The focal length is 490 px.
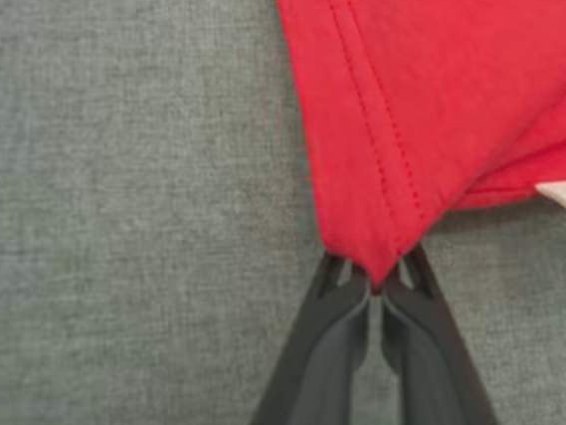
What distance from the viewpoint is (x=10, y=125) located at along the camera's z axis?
0.12 m

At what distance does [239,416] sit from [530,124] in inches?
3.99

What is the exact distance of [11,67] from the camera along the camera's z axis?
0.13m

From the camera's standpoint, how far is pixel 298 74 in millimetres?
125

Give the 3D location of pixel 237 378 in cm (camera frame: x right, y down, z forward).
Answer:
(-1.0, 3.6, 11.0)

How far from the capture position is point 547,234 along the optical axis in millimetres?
118

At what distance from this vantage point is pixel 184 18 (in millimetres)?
134

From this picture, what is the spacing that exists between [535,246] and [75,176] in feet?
0.37

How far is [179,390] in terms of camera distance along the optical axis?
0.11m

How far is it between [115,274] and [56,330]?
1.6 centimetres

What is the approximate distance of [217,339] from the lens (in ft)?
0.37

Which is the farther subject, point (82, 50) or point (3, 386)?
point (82, 50)

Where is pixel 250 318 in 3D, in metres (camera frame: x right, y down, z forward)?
(-0.007, 0.024, 0.113)

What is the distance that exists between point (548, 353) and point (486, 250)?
0.096 ft

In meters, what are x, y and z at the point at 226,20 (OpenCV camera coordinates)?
(-0.015, -0.052, 0.134)

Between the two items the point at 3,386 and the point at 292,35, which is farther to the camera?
the point at 292,35

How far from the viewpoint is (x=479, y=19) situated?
134mm

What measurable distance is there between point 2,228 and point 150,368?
45 mm

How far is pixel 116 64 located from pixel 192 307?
64 millimetres

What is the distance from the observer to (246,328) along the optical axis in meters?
0.11
